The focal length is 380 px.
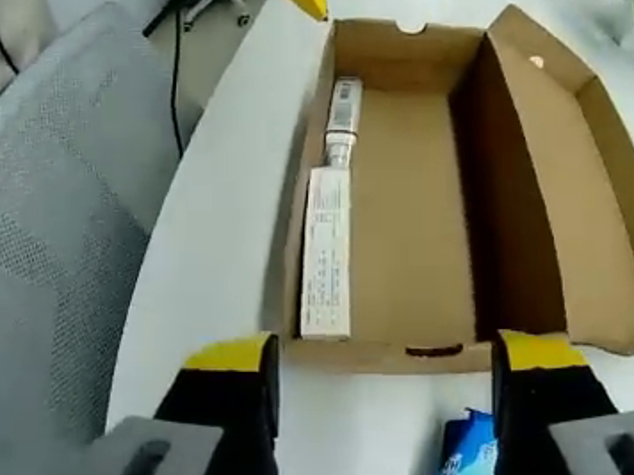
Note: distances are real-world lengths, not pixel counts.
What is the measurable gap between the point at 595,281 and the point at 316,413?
0.678ft

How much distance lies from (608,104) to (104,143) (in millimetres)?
517

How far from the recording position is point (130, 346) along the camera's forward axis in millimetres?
269

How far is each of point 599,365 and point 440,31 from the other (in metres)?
0.33

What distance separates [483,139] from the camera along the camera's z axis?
300 mm

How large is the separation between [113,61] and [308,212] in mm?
246

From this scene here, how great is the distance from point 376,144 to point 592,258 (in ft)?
0.71

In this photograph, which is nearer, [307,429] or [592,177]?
[307,429]

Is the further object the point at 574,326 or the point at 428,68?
the point at 428,68

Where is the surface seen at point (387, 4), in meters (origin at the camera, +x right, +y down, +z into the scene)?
(0.096, -0.348, 0.476)

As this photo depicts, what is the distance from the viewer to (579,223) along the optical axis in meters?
0.21

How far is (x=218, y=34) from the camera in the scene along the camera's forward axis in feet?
5.86

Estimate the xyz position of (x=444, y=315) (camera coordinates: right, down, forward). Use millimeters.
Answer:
(91, 60, 261)

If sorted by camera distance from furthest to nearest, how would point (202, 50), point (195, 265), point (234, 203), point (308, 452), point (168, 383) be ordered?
point (202, 50)
point (234, 203)
point (195, 265)
point (168, 383)
point (308, 452)

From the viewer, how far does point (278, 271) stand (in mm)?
293

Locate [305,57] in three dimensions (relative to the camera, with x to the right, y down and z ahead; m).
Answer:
(-0.020, -0.215, 0.417)

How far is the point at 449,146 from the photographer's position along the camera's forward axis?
333mm

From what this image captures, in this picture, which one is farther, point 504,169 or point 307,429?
point 504,169

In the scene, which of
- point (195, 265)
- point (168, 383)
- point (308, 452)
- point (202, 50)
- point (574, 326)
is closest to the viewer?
point (574, 326)

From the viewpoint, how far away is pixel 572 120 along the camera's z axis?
30.7 centimetres

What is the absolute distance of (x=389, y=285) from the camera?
278 millimetres

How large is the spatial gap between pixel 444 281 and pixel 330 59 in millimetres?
218

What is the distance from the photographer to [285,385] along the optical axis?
0.25 m
